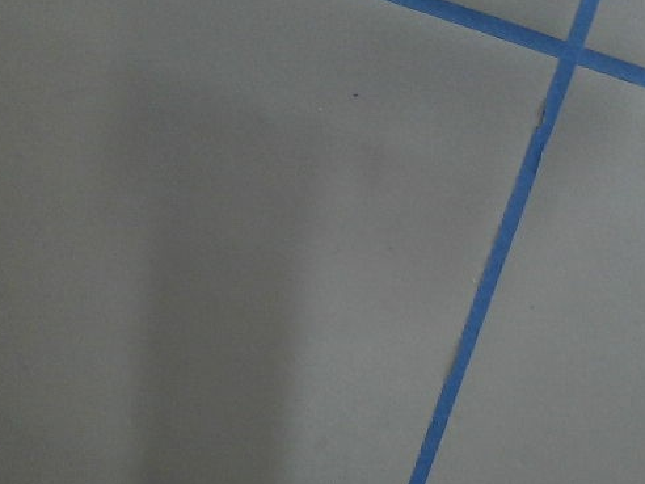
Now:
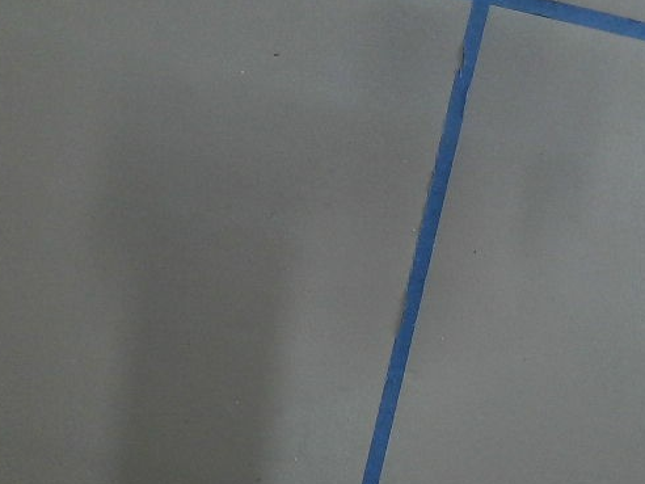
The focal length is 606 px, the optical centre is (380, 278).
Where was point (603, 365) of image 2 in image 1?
[643, 428]
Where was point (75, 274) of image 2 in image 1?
[136, 292]
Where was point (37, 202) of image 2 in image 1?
[104, 218]
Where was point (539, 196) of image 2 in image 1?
[602, 259]
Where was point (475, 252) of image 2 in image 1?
[532, 308]
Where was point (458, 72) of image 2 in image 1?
[536, 129]
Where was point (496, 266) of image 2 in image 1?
[550, 324]
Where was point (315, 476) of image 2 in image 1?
out of view
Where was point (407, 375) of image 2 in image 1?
[451, 420]
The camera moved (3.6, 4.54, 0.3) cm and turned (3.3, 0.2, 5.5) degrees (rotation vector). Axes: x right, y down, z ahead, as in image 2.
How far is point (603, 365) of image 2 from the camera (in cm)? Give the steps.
Match in image 1: (643, 428)
Lens distortion: small
With the camera's turn undone = (643, 428) rotated by (-3.3, -0.2, -5.5) degrees = (659, 439)
Shift in y = 439 - 365 = 74 px
Pixels from centre = 439 - 278 = 161 px
Depth = (focal length * move down - pixels from centre * move ahead) / shift = (606 * 4.54 - 161 * 0.3) / 74 = (2751.24 - 48.3) / 74 = 2702.94 / 74 = 36.5 cm
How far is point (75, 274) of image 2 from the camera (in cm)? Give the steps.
Match in image 1: (136, 292)
Lens distortion: small
With the camera's turn undone = (136, 292) rotated by (-3.3, -0.2, -5.5) degrees = (137, 351)
Shift in y = 351 - 274 = 77 px
Pixels from centre = 351 - 278 = 73 px
Depth = (focal length * move down - pixels from centre * move ahead) / shift = (606 * 4.54 - 73 * 0.3) / 77 = (2751.24 - 21.9) / 77 = 2729.34 / 77 = 35.4 cm
